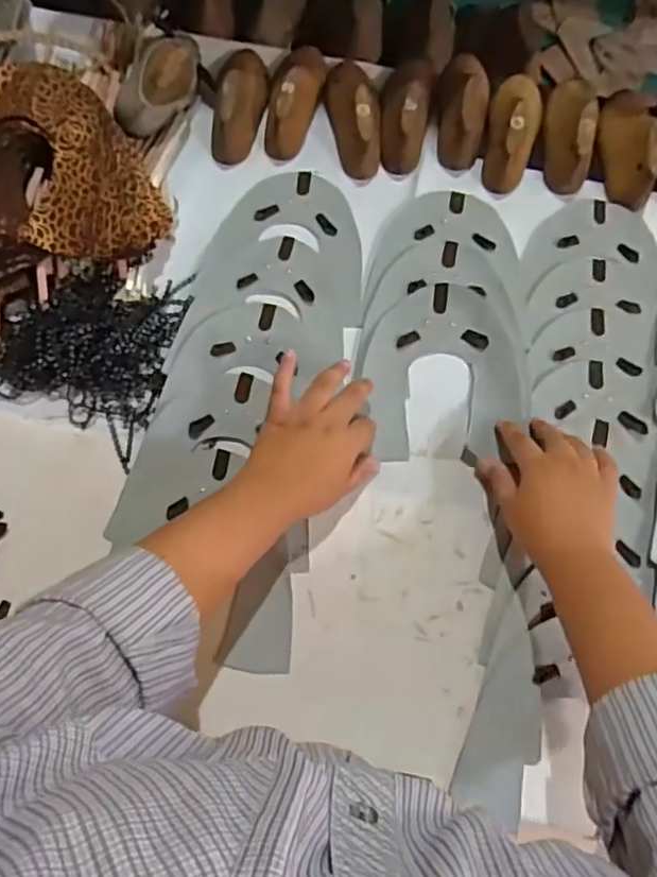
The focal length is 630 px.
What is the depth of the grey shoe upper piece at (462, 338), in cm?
55.3
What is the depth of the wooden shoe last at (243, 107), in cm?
62.9
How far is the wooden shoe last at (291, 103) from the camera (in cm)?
63.2
